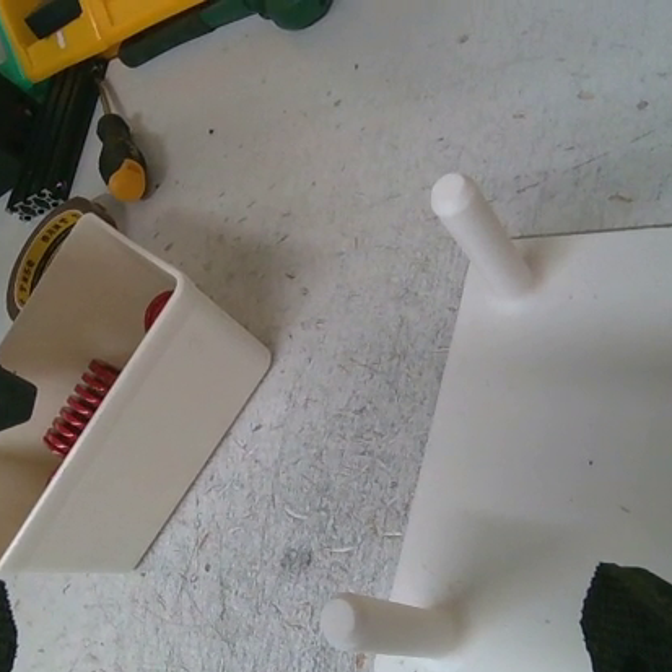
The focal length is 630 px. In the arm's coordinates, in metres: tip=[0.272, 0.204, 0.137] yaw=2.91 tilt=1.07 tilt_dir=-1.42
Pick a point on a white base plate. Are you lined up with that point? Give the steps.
White base plate: pixel (619, 423)
Where the gripper would land if lowered straight down: (520, 658)
Gap right in the picture ≈ 0.040 m
Gap up in the picture ≈ 0.067 m
Picture right, in the arm's axes = (cos(yaw), sin(yaw)) = (cos(2.91), sin(2.91)) = (-0.973, 0.230)
Picture up, in the arm's axes = (-sin(yaw), cos(yaw)) = (-0.230, -0.973)
Move = gap right × picture right + gap up × picture up = 0.040 × (-0.973, 0.230) + 0.067 × (-0.230, -0.973) = (-0.054, -0.056) m
Target = tip + move = (0.272, 0.204) + (-0.054, -0.056) = (0.218, 0.148) m
Length of the move = √((-0.054)² + (-0.056)²) = 0.078 m
Lined up (within 0.02 m)? 0.078 ≥ 0.02, so no
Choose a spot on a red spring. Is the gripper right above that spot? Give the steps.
Red spring: pixel (77, 410)
Where the gripper would land if lowered straight down: (520, 658)
Gap right in the picture ≈ -0.206 m
Gap up in the picture ≈ 0.129 m
Picture right, in the arm's axes = (cos(yaw), sin(yaw)) = (cos(2.91), sin(2.91)) = (-0.973, 0.230)
Picture up, in the arm's axes = (-sin(yaw), cos(yaw)) = (-0.230, -0.973)
Move = gap right × picture right + gap up × picture up = -0.206 × (-0.973, 0.230) + 0.129 × (-0.230, -0.973) = (0.171, -0.173) m
Target = tip + move = (0.272, 0.204) + (0.171, -0.173) = (0.443, 0.031) m
Length of the move = √(0.171² + (-0.173)²) = 0.243 m
Lined up (within 0.02 m)? 0.243 ≥ 0.02, so no
